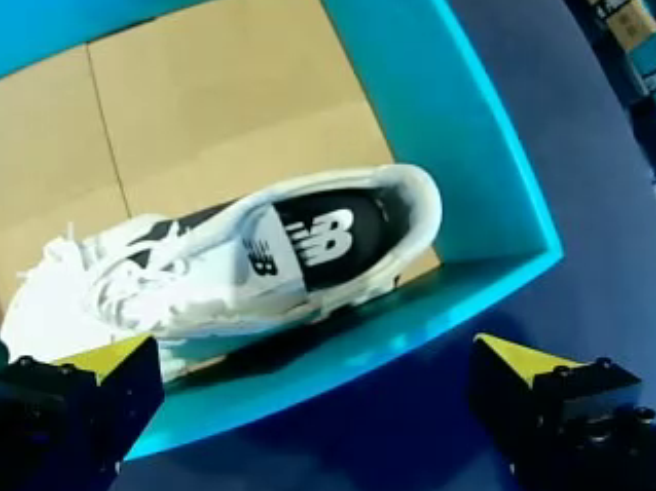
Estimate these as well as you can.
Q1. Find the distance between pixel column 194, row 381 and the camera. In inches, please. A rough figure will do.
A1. about 10 inches

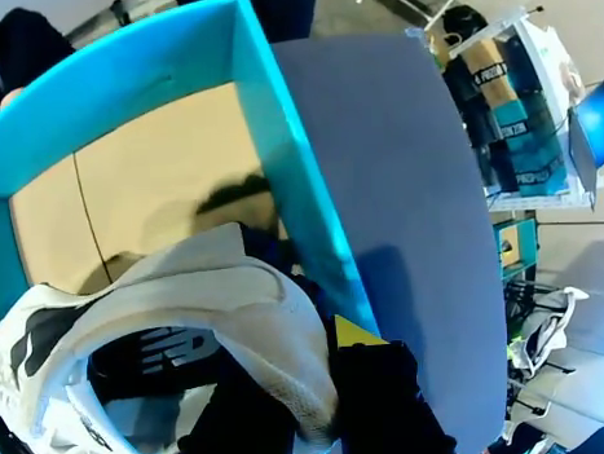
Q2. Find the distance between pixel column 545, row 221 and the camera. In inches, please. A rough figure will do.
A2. about 50 inches

